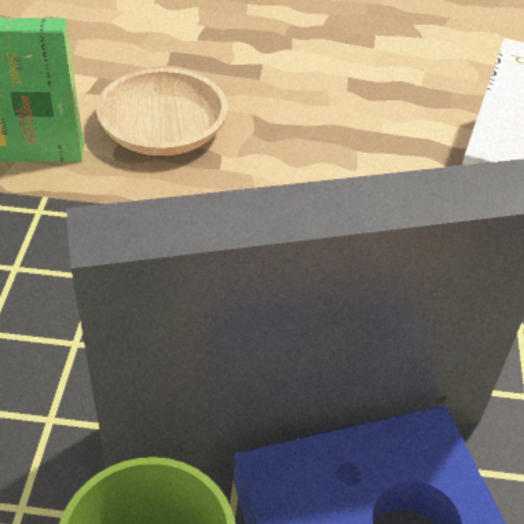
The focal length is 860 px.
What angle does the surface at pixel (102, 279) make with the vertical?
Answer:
0 degrees
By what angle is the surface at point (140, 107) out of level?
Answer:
1 degree
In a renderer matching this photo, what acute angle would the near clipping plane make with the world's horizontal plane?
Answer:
43 degrees
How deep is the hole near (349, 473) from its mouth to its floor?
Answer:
0.5 centimetres
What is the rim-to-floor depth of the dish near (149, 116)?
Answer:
1.5 centimetres
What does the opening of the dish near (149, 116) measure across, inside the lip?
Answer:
8.4 centimetres
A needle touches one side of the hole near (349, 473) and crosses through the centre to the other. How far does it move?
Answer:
1.2 centimetres
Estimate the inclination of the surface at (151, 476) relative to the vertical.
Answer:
8 degrees
